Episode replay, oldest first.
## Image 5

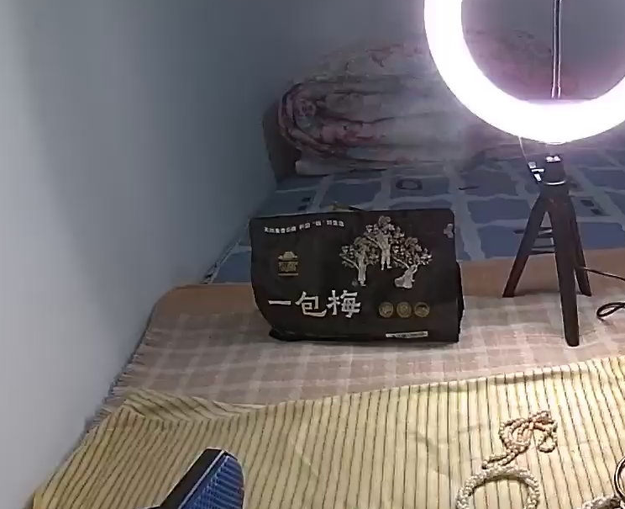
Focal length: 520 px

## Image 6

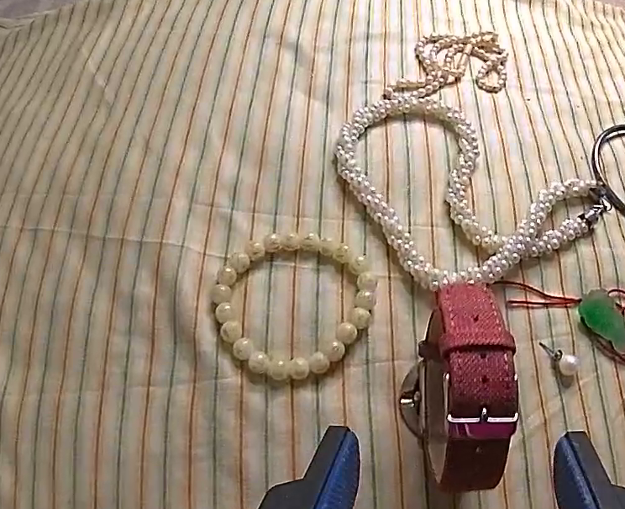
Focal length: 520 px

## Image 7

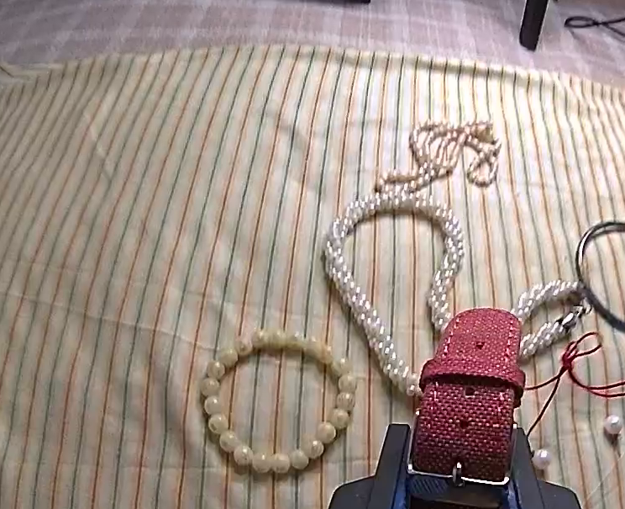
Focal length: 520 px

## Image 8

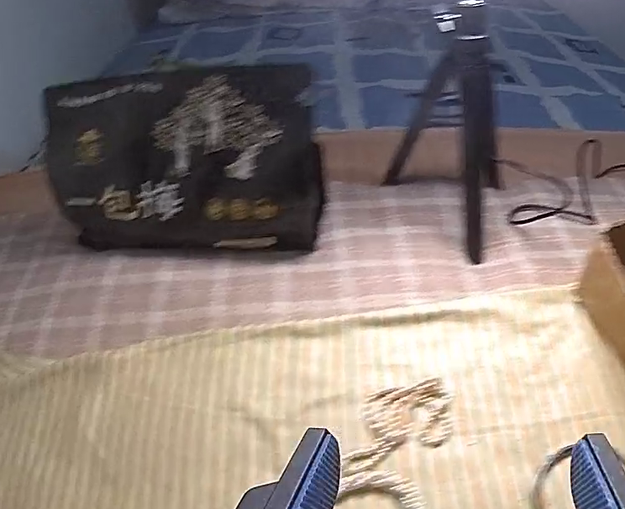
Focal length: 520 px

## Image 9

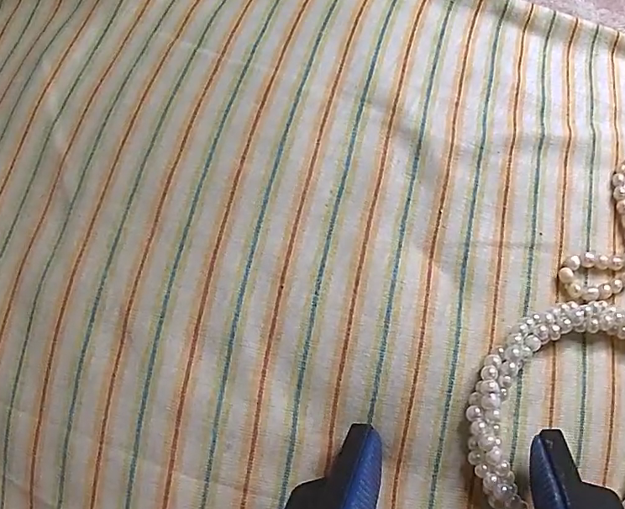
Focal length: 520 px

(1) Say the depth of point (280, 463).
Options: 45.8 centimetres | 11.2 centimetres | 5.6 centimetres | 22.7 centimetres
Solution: 11.2 centimetres
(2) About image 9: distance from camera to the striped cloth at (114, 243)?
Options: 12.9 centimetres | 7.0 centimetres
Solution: 12.9 centimetres
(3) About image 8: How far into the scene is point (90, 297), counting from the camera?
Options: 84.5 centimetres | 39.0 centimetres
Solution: 39.0 centimetres
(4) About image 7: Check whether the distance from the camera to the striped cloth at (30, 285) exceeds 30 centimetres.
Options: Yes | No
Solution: No
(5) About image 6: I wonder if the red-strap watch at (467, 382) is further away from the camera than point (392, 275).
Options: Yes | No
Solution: No
